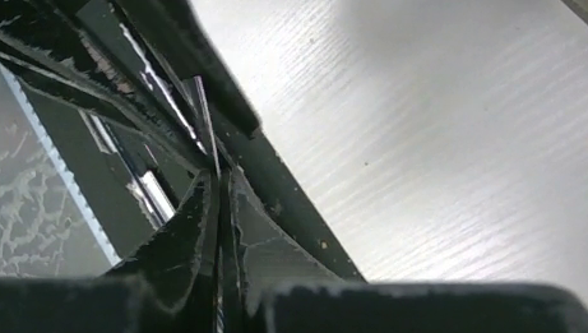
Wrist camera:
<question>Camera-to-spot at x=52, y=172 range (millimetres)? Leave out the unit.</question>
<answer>417</answer>
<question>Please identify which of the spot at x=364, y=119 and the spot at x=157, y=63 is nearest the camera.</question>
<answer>spot at x=157, y=63</answer>
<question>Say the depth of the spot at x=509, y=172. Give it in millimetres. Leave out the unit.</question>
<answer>275</answer>
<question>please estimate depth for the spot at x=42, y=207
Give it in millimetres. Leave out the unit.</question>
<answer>430</answer>
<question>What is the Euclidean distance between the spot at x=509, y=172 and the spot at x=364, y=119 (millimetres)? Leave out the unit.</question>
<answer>74</answer>
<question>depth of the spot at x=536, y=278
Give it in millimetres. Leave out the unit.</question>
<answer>280</answer>
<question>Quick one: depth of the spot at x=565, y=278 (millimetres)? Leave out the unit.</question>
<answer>274</answer>
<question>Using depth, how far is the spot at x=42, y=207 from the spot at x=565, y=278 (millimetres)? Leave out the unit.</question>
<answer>362</answer>
